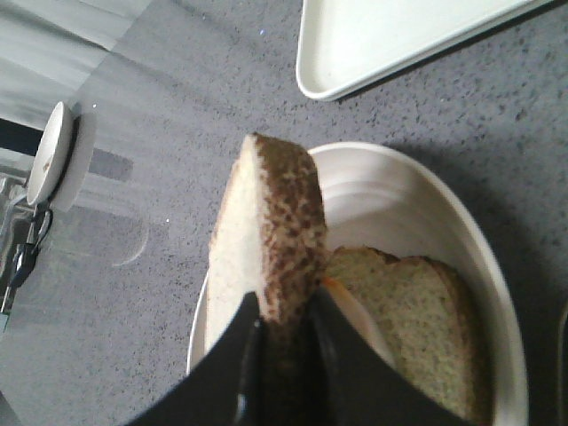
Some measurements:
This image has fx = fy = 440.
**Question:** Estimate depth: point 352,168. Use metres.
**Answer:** 0.21

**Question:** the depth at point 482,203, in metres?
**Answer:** 0.17

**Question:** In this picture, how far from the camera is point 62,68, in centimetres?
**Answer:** 87

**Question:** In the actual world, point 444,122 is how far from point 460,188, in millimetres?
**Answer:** 33

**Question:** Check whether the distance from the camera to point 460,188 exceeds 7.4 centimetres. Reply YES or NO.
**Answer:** YES

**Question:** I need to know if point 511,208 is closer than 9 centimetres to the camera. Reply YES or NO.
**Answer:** NO

